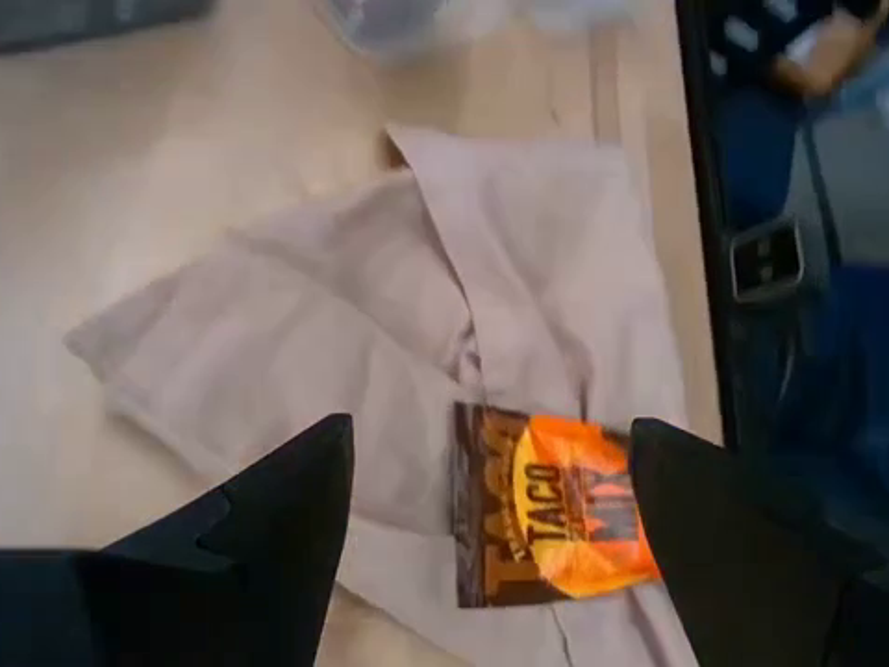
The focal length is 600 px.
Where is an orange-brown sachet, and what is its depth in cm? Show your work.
Pixel: (554, 528)
Edges: (543, 416), (559, 600)
Apparent span = √((559 - 543)² + (600 - 416)²) = 185 px
True span ≈ 7.7 cm
Depth = focal length · true span / apparent span = 600 · 7.7 / 185 = 25.0 cm
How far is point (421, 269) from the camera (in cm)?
28.5
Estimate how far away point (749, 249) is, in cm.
37.9
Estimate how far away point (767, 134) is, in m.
1.057
